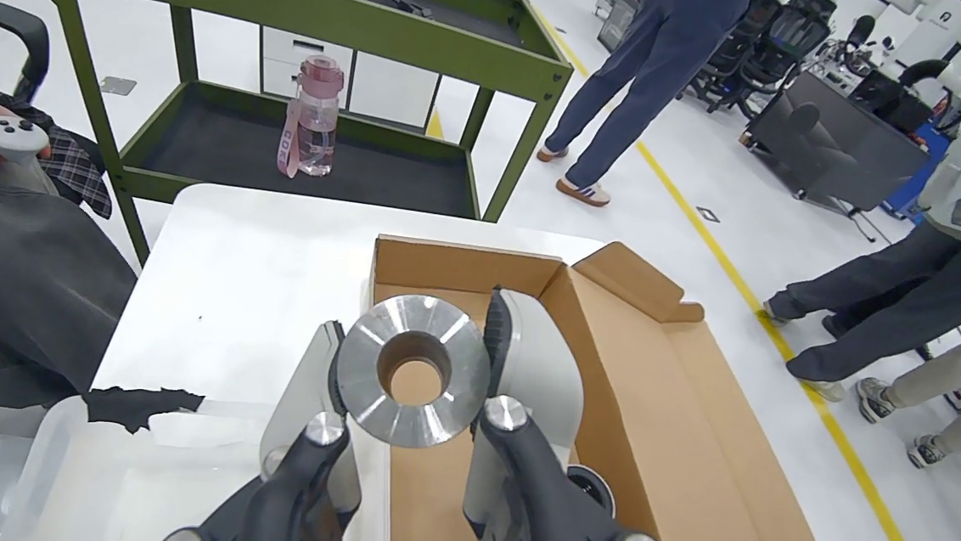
| distance from camera to the green metal cart @ (283, 3) | 18.6 in |
| pink bottle position in the image | (312, 116) |
